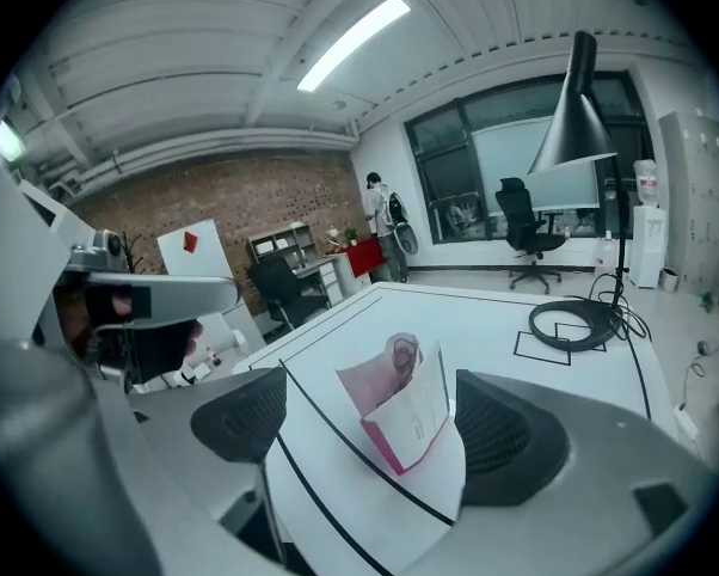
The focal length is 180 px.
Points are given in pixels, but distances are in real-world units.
> So how far is the point at column 423, row 159 from the point at column 352, row 130? No need to be exact.
about 1.3 meters
> What is the depth value of the point at column 423, row 159? No need to be exact.
about 2.4 meters
> What's the camera's distance to the point at column 416, row 165? No need to be exact.
about 2.5 meters
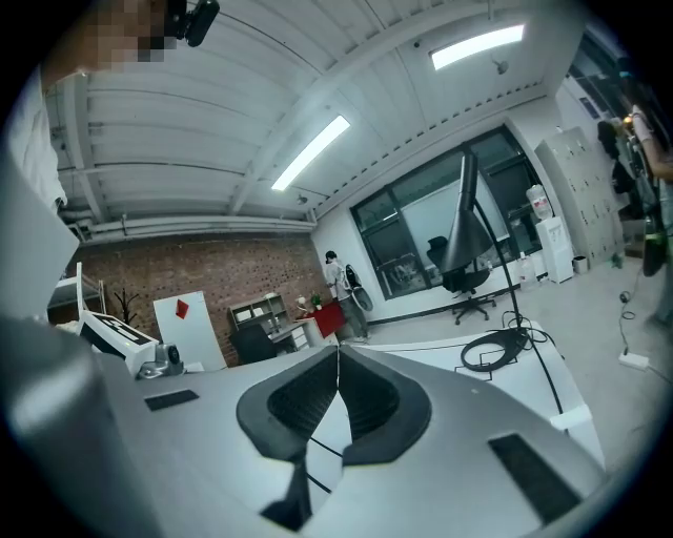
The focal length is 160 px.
> So how far is the point at column 428, row 253 from the point at column 225, row 286? No need to be exact.
about 3.0 meters
> What is the depth value of the point at column 389, row 338? No need to be exact.
about 2.3 meters
> What's the camera's distance to the point at column 390, row 310? No need to be exact.
about 3.0 meters
